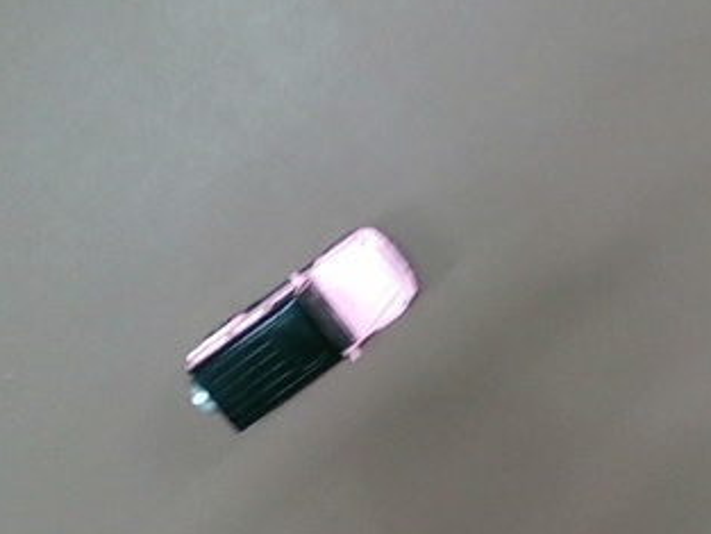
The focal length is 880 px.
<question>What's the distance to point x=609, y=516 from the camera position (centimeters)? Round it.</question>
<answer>The distance between the lens and point x=609, y=516 is 53 centimeters.</answer>
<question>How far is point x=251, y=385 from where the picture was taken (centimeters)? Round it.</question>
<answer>Point x=251, y=385 lies at roughly 47 centimeters from the camera.</answer>
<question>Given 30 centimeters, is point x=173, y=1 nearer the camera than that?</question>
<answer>Nope.</answer>
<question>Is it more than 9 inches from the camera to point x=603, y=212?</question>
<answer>Yep.</answer>
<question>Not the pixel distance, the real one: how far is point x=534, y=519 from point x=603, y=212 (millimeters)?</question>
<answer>As the crow flies, point x=534, y=519 to point x=603, y=212 is 192 millimeters.</answer>
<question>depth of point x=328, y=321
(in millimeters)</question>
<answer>Point x=328, y=321 is at a depth of 467 millimeters.</answer>
